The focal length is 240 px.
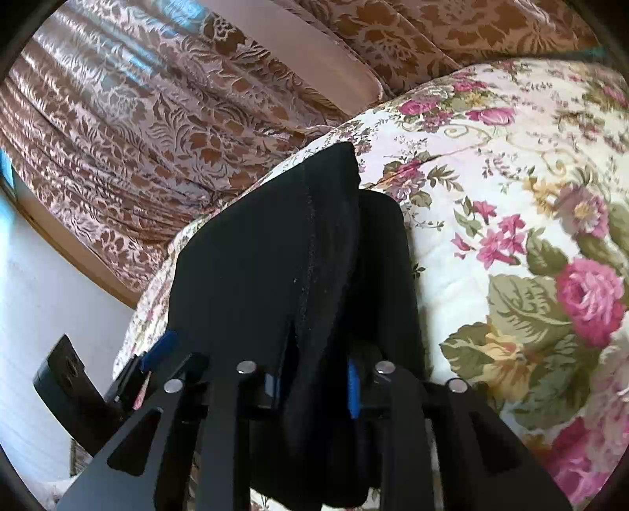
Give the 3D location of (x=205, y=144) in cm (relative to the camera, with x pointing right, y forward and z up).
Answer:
(-26.0, 48.6, 28.7)

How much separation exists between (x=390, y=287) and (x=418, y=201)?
10.0cm

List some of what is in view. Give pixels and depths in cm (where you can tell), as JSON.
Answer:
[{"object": "floral bedspread", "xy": [511, 196], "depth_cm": 13.1}, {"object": "white wall", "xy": [47, 295]}, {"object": "black pants", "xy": [274, 256]}]

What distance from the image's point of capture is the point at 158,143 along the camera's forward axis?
45.4 cm

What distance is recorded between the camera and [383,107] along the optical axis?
1.127ft

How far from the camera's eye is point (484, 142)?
0.173 m

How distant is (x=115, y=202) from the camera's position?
23.09 inches

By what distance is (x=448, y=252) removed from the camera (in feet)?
0.473

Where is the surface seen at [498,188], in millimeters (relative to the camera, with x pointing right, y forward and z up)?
(146, 142, 59)

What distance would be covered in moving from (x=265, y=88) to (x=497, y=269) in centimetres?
49.6

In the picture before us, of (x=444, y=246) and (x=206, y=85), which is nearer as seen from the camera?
(x=444, y=246)

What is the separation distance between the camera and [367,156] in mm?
288

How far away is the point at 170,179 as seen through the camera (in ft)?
1.814

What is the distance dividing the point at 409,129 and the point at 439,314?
0.847ft

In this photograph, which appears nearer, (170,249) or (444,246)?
(444,246)

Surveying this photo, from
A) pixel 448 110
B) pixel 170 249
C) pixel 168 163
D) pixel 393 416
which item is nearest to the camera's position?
pixel 393 416

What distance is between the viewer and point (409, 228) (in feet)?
0.589

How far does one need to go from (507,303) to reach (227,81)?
0.531 metres
